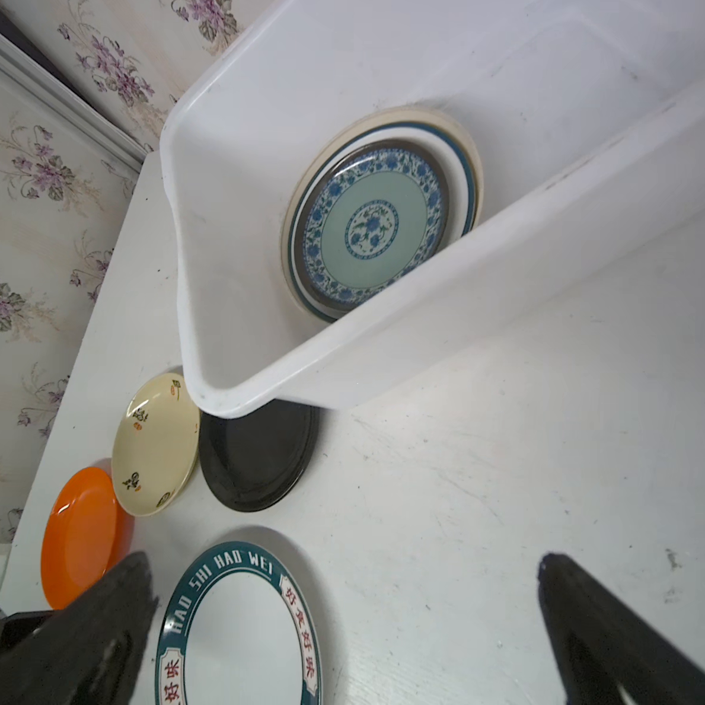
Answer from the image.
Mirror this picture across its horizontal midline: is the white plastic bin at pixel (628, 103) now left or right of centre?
Right.
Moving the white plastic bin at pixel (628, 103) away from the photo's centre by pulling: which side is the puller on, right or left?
Right.
